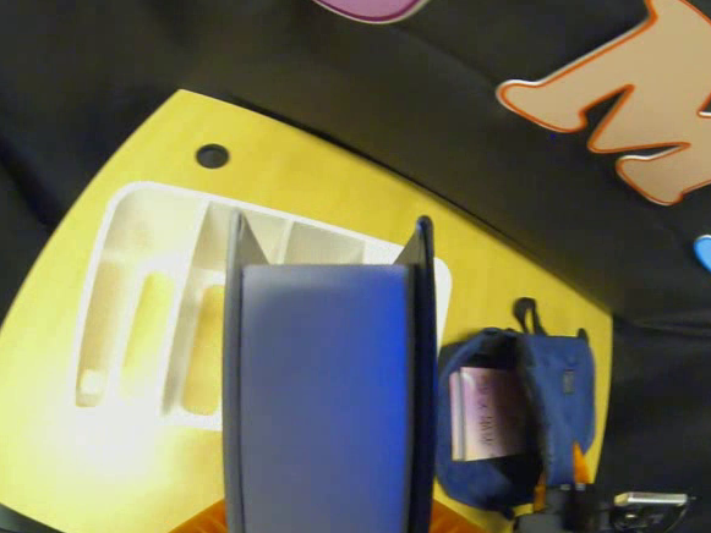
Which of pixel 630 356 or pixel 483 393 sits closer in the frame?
pixel 483 393

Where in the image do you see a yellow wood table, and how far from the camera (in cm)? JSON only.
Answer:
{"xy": [61, 367], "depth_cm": 36.1}

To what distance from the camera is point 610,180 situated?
45.6 cm

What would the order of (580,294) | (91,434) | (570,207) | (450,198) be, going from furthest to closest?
(580,294) → (450,198) → (570,207) → (91,434)

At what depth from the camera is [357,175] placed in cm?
68.9

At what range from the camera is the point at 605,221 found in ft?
1.790

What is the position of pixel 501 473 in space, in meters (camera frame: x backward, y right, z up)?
(-0.521, 0.246, -0.370)

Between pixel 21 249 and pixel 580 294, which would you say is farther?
pixel 580 294

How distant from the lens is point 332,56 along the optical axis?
427 mm

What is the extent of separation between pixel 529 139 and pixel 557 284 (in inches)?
18.82

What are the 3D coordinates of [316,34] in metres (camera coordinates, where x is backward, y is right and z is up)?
(-0.395, -0.040, 0.322)

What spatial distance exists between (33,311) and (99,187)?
22.8 centimetres

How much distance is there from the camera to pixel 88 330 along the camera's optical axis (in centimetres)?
28.6

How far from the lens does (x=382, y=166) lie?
2.338ft

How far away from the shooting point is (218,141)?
606 millimetres

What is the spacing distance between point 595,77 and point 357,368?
425 mm

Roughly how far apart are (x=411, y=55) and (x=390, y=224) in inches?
13.54

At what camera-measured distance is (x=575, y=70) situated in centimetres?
30.6
